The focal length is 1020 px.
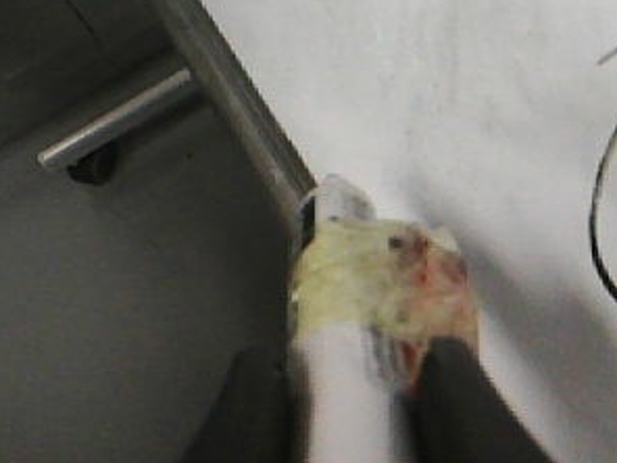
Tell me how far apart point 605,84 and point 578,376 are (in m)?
0.07

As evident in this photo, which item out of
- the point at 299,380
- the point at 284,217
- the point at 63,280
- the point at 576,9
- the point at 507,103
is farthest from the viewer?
the point at 63,280

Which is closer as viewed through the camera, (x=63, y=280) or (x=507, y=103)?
(x=507, y=103)

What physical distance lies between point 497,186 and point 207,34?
14.1cm

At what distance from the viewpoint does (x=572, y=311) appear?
23.2 centimetres

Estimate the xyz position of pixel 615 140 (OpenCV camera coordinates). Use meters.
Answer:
(0.066, -0.019, 0.215)

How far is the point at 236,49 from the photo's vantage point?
0.33 meters

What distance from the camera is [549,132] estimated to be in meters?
0.23

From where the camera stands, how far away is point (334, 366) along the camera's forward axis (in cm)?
11.2

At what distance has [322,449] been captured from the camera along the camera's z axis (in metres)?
0.10

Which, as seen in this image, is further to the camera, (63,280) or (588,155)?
(63,280)

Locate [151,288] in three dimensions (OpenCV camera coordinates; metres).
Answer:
(-0.202, 0.072, 1.331)

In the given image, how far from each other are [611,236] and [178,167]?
46.92 inches

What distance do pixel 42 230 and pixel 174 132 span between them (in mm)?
223

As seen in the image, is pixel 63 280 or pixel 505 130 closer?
pixel 505 130

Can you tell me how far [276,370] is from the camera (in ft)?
0.36

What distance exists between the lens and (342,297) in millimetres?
129

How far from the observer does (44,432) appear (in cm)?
130.1

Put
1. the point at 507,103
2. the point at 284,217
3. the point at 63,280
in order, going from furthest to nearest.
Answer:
1. the point at 63,280
2. the point at 284,217
3. the point at 507,103

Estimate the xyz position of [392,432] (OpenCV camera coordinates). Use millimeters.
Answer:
(8, 19, 100)

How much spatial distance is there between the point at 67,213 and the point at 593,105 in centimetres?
125.9

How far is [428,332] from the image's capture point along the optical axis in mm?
129

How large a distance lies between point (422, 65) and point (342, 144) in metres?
0.04
